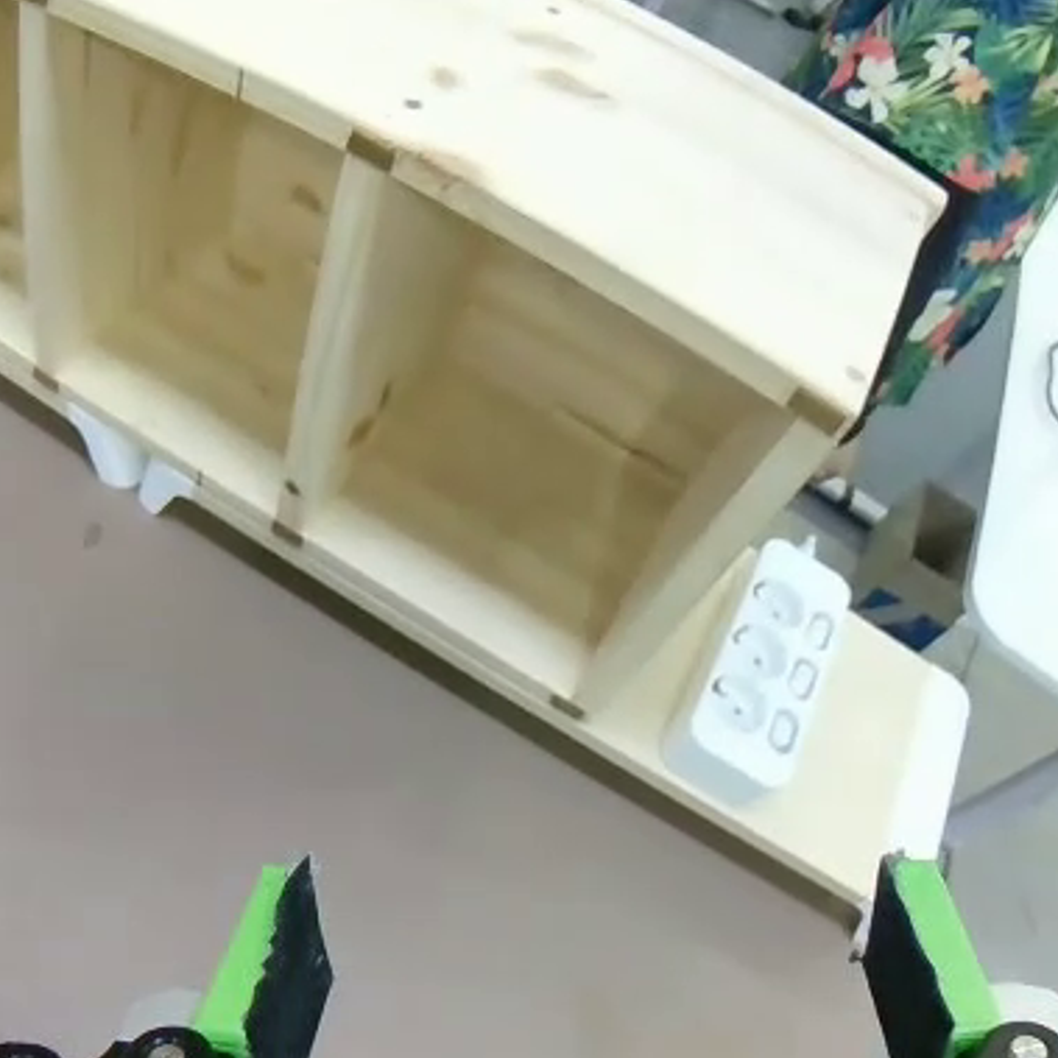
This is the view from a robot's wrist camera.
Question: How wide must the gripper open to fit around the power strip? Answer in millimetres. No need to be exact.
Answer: approx. 72 mm

